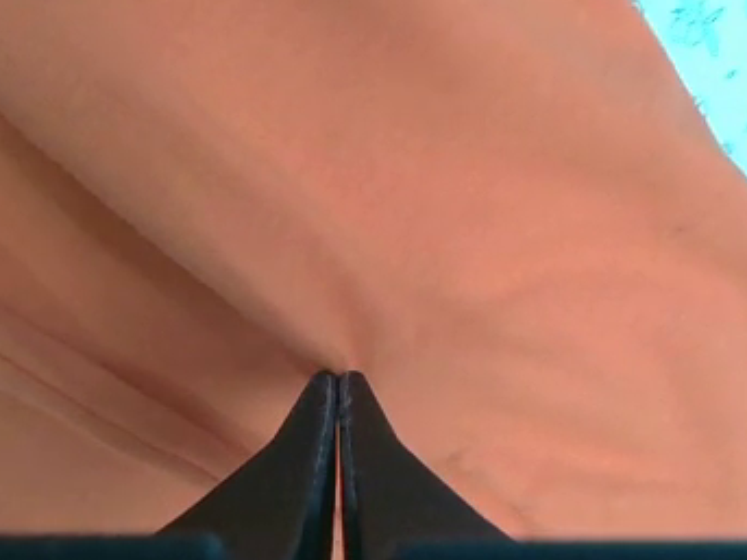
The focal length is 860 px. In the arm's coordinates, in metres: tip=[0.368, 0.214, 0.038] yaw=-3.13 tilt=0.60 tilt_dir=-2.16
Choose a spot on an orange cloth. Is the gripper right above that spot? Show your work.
Orange cloth: at (109, 90)
Spot straight below the gripper: (308, 352)
Offset right in the picture ≈ -0.032 m
Offset up in the picture ≈ 0.051 m
Picture right, in the arm's axes = (cos(yaw), sin(yaw)) = (cos(-3.13), sin(-3.13)) = (-1.000, -0.012)
Picture up, in the arm's axes = (-sin(yaw), cos(yaw)) = (0.012, -1.000)
Move = offset right × picture right + offset up × picture up = -0.032 × (-1.000, -0.012) + 0.051 × (0.012, -1.000) = (0.033, -0.051) m
Target = tip + move = (0.368, 0.214) + (0.033, -0.051) = (0.401, 0.163) m
Length of the move = √(0.033² + (-0.051)²) = 0.061 m
Lined up (within 0.02 m)? 0.061 ≥ 0.02, so no
